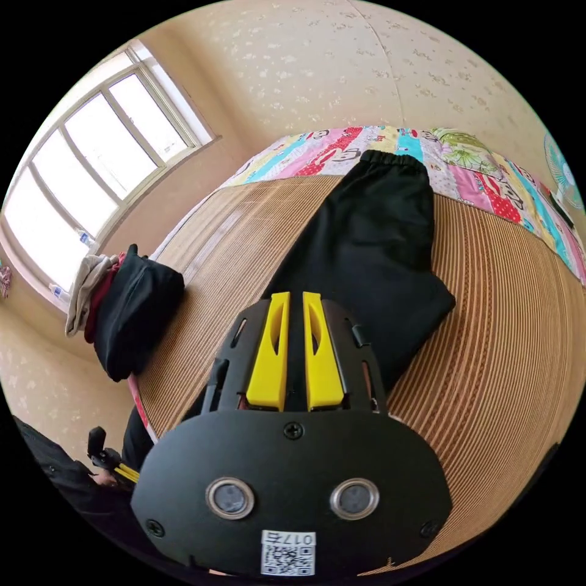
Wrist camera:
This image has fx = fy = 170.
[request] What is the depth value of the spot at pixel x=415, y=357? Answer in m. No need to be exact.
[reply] 0.21 m
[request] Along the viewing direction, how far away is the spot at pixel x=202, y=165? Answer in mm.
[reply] 1137 mm
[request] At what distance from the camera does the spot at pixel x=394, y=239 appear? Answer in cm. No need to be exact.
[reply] 29 cm
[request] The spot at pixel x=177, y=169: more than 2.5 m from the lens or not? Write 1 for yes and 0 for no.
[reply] 0
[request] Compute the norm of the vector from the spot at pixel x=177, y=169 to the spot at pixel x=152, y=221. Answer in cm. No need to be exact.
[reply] 50 cm
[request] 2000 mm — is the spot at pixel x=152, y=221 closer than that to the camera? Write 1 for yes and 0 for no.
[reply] 1
